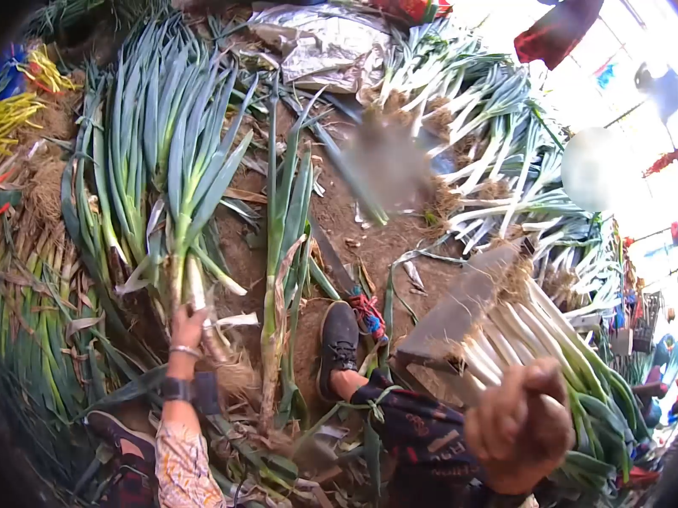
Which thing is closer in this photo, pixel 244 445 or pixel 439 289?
pixel 244 445

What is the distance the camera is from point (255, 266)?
616 mm

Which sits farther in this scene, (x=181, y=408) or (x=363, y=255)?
(x=363, y=255)

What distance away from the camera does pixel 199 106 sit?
1.926 feet

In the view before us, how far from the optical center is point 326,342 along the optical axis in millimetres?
563

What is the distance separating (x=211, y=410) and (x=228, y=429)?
0.770ft

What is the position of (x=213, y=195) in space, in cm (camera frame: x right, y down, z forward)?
(-27.9, -12.9, 52.1)

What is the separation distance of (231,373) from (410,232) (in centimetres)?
59.1

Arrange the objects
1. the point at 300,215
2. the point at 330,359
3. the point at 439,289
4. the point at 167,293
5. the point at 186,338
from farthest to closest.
the point at 439,289, the point at 300,215, the point at 330,359, the point at 167,293, the point at 186,338

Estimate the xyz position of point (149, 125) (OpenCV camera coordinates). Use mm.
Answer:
(-529, -347, 510)

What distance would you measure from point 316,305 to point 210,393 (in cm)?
35.0

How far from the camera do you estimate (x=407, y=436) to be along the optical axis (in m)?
0.28

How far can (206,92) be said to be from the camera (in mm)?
622

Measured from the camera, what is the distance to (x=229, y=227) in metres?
0.63

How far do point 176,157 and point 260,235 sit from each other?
0.30 m

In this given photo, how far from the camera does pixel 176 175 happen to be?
0.50 m

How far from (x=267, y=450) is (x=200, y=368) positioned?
28.8 cm

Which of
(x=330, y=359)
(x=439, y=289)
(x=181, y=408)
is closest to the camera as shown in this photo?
(x=181, y=408)

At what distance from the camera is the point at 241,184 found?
652 millimetres

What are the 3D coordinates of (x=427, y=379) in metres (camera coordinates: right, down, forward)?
(0.246, 0.356, 0.647)

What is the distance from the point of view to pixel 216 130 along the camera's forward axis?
0.59m

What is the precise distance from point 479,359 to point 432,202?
1.753ft

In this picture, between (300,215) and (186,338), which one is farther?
(300,215)
